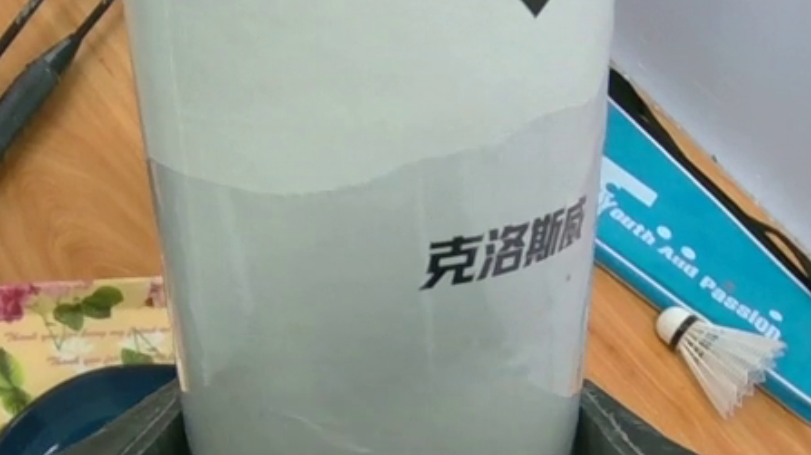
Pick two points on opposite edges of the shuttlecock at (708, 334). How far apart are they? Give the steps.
Physical size ≈ 7.2 cm
Opposite edges: (680, 306), (757, 383)
Size in the image = √((757 − 680)² + (383 − 306)²) = 109 px
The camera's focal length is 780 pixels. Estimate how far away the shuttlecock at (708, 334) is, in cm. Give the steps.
Depth = focal length × physical size ÷ size in the image = 780 × 7.2 ÷ 109 = 51.5 cm
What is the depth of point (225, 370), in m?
0.10
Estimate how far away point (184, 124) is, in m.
0.08
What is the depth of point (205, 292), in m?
0.09
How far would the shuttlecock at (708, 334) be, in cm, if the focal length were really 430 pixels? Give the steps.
Depth = focal length × physical size ÷ size in the image = 430 × 7.2 ÷ 109 = 28.4 cm
